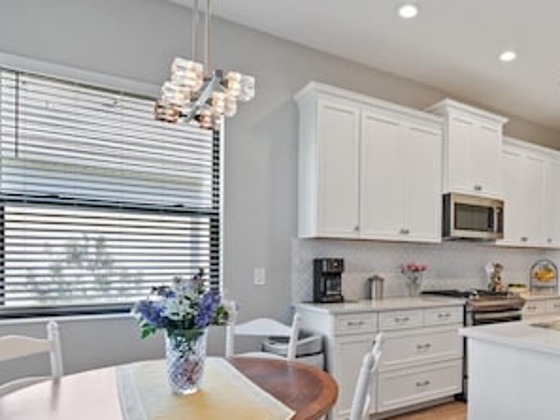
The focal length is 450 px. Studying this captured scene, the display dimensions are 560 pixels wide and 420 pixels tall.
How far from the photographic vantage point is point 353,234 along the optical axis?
350 centimetres

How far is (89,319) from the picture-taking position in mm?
3016

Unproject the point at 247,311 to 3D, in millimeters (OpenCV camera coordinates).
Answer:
(-201, 777, 3412)

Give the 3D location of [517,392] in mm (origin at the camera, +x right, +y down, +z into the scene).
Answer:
(1013, 782, 1654)

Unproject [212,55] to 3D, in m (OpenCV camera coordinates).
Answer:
(-0.40, -1.05, 3.56)

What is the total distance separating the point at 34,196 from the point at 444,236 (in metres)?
3.01

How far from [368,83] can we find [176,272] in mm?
2299

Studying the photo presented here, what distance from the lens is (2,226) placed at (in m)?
2.96

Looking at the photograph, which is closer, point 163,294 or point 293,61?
point 163,294

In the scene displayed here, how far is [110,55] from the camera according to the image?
130 inches

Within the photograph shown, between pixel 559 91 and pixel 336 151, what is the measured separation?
2.54 m

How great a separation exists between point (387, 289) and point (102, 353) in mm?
2234

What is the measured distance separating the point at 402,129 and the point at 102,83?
2140 mm

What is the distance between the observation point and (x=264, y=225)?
11.7 ft

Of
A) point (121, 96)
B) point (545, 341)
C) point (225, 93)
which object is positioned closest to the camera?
point (545, 341)

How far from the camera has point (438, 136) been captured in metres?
3.92

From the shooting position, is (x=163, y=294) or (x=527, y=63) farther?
(x=527, y=63)

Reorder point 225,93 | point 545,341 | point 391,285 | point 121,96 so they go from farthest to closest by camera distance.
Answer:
point 391,285 → point 121,96 → point 225,93 → point 545,341

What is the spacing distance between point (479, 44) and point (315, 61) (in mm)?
1326

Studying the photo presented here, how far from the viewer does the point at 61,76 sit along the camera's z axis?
124 inches

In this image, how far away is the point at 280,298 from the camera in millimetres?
3525

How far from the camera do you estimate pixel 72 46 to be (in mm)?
3227

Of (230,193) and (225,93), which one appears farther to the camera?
(230,193)
